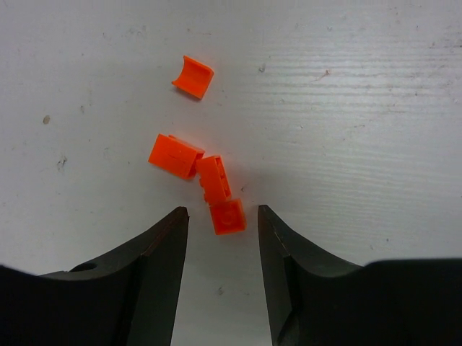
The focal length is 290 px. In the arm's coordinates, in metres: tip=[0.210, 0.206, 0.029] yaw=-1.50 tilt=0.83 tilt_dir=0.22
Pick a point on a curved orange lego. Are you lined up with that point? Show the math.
Curved orange lego: at (195, 78)
Spot straight below the gripper: (223, 211)
Offset right in the picture ~ -0.013 m
Offset up in the picture ~ 0.070 m
Picture right, in the arm's axes = (cos(yaw), sin(yaw)) = (cos(-1.50), sin(-1.50)) = (0.071, -0.997)
Picture up, in the arm's axes = (-sin(yaw), cos(yaw)) = (0.997, 0.071)
Move = offset right * picture right + offset up * picture up = -0.013 * (0.071, -0.997) + 0.070 * (0.997, 0.071) = (0.069, 0.018) m
New position = tip + move = (0.210, 0.206) + (0.069, 0.018) = (0.279, 0.224) m
Distance to move = sqrt(0.069**2 + 0.018**2) = 0.071 m
Lined up (within 0.02 m)? 0.071 >= 0.02, so no
